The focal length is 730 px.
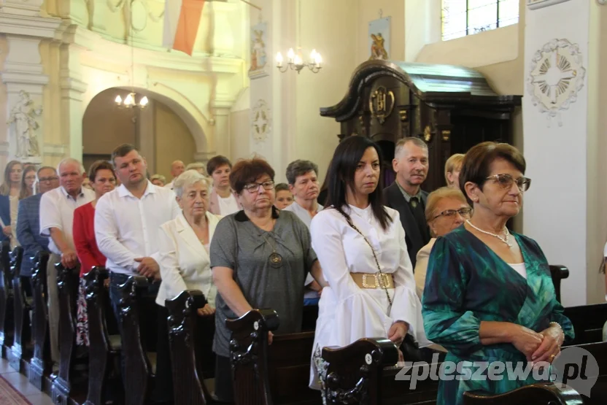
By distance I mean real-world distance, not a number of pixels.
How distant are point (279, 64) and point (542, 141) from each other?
4827mm

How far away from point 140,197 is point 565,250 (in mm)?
3665

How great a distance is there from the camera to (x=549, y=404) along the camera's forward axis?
5.99 ft

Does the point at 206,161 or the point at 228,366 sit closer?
the point at 228,366

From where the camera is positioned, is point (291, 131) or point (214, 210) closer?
point (214, 210)

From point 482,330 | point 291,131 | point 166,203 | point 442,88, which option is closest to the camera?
point 482,330

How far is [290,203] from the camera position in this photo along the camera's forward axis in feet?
20.1

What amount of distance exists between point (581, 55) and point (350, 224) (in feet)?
12.9

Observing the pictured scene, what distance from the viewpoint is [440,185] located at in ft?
26.7

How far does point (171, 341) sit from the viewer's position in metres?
4.07

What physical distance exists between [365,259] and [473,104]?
5.19 metres

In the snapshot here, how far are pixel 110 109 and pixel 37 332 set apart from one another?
429 inches

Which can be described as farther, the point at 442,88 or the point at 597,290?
the point at 442,88

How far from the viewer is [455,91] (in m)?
8.16

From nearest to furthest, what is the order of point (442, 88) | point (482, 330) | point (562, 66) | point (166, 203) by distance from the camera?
1. point (482, 330)
2. point (166, 203)
3. point (562, 66)
4. point (442, 88)

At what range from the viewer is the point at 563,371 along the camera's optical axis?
262cm

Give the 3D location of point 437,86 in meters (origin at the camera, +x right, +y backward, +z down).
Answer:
(1.51, -8.26, -1.31)

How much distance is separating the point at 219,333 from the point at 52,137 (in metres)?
10.2

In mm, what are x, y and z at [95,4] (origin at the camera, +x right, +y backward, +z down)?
(-3916, -13836, -3744)

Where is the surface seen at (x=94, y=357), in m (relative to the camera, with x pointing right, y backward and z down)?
(-1.48, -5.19, 1.09)

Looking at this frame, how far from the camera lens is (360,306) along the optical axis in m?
3.17

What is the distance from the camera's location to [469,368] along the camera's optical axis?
7.59 feet

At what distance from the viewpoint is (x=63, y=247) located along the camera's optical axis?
246 inches
